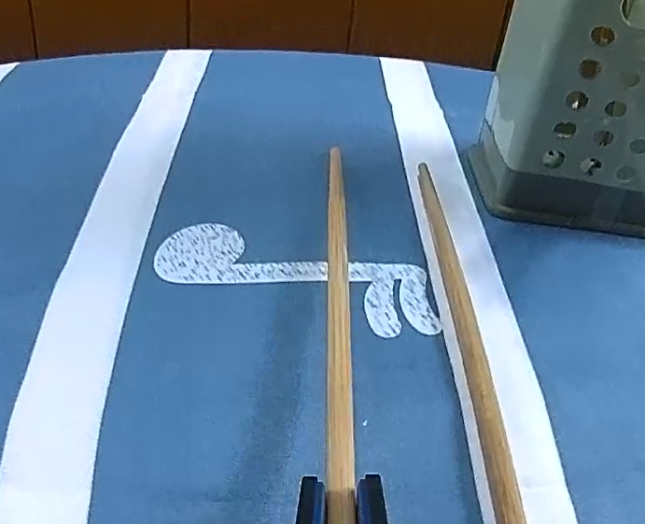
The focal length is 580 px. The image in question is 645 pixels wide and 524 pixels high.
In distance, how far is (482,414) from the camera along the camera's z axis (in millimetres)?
159

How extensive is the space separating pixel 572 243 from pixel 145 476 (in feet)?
0.624

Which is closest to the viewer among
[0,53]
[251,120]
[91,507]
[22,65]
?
[91,507]

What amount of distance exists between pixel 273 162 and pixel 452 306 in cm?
10.5

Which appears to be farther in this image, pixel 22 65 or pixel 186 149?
pixel 22 65

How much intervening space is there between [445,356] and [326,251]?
0.195 ft

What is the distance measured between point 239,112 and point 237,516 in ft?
0.673

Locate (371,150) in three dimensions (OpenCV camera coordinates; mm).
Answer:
(22, -52, 265)

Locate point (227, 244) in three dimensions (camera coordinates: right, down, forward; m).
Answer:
(-0.034, -0.007, 0.207)

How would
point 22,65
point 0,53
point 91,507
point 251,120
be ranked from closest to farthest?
point 91,507 → point 251,120 → point 22,65 → point 0,53

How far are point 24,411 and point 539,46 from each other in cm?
21.2

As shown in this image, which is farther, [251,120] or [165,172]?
[251,120]

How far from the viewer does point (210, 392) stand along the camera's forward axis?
16.0 cm

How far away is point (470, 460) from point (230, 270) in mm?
101

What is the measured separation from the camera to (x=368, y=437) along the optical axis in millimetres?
152

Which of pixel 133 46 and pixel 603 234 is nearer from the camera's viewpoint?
pixel 603 234

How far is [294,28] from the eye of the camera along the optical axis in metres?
1.289

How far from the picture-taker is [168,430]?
0.148 metres

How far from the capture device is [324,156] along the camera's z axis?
257mm

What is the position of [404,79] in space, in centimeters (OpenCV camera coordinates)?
(4.8, -10.9, 33.0)

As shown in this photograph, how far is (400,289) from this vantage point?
198mm

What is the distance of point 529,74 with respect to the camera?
20.4 centimetres

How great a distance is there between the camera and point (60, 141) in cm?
25.5
